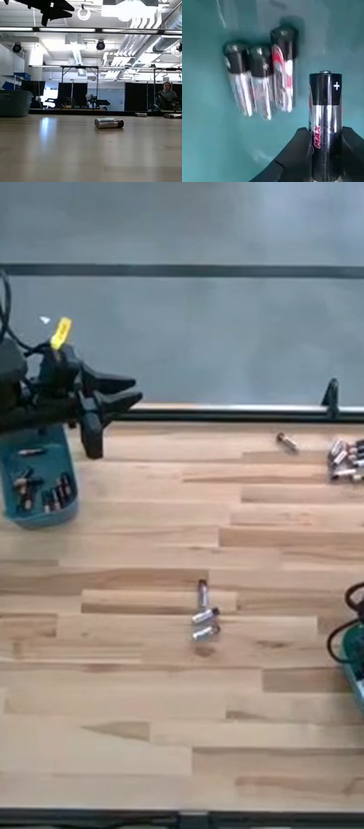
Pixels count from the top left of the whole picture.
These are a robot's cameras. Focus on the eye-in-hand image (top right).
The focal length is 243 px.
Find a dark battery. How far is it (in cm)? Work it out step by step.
Location: (323, 109)
Endpoints: (310, 132), (340, 132)
Size in pixels = 340 − 310 = 30 px
Real size ≈ 1.2 cm
Depth = focal length × real size ÷ size in pixels = 243 × 1.2 ÷ 30 = 9.7 cm
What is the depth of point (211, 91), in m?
0.171
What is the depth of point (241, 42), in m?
0.138
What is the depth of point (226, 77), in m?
0.158
